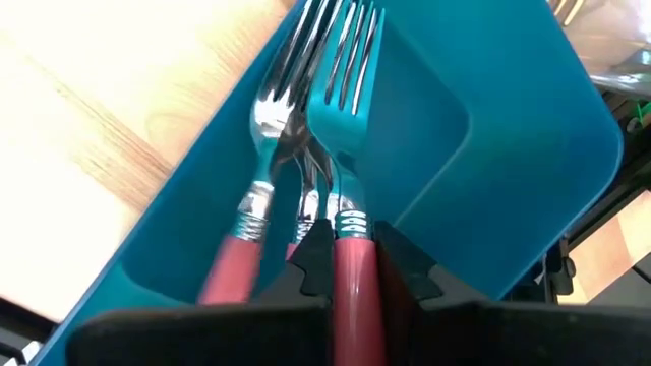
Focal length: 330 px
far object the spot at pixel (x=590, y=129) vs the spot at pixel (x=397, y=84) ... the spot at pixel (x=397, y=84)
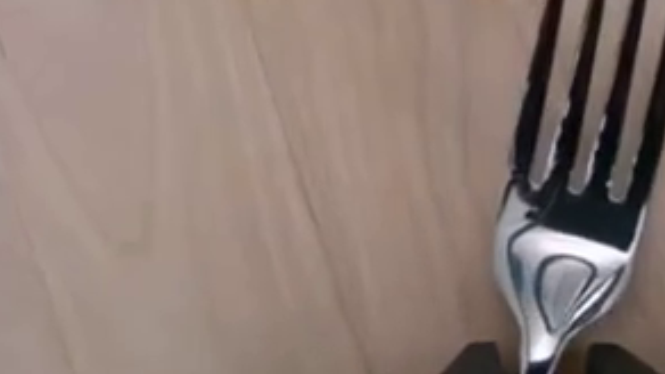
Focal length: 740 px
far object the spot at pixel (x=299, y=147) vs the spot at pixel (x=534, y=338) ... the spot at pixel (x=299, y=147)
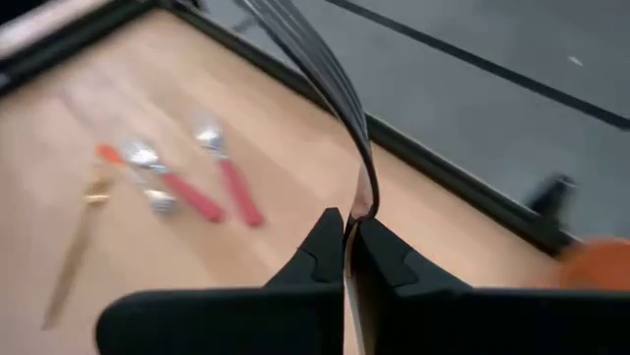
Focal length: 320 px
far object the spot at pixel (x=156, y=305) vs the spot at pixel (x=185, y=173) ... the spot at pixel (x=185, y=173)
